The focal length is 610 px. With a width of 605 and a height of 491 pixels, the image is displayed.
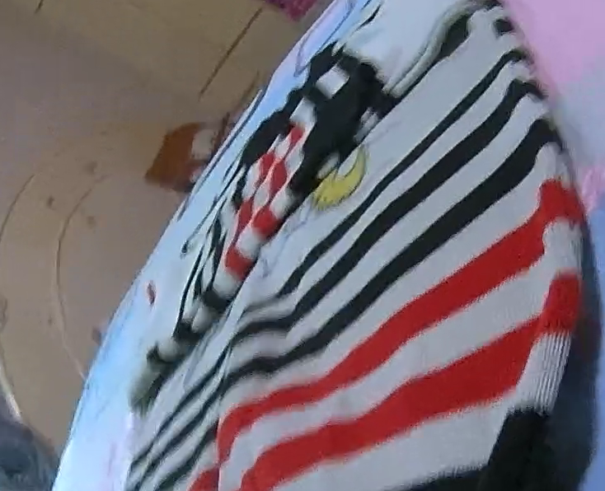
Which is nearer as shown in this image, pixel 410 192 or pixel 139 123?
pixel 410 192

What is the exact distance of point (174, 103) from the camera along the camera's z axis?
8.856ft

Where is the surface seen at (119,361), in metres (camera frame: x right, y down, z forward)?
(-0.241, 0.140, 0.770)

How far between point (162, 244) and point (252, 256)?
48.9 centimetres

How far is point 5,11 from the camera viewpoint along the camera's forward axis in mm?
2519

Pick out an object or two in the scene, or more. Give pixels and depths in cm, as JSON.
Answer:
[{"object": "sweater", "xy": [378, 330], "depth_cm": 21.1}]

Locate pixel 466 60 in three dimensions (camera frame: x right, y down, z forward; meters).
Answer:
(0.069, -0.085, 0.261)

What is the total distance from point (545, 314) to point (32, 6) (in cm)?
302.8

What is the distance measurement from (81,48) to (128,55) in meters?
0.239

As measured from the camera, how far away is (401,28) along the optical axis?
364 millimetres

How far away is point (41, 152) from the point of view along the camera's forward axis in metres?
2.069

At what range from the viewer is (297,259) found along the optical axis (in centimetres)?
32.0

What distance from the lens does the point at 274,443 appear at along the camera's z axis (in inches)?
9.16

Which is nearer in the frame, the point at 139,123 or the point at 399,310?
the point at 399,310

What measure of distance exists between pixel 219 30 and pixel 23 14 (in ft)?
3.166

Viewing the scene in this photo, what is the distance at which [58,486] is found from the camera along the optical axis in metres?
0.831

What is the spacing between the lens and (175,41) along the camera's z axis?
273.8 centimetres

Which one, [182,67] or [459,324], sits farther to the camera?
[182,67]
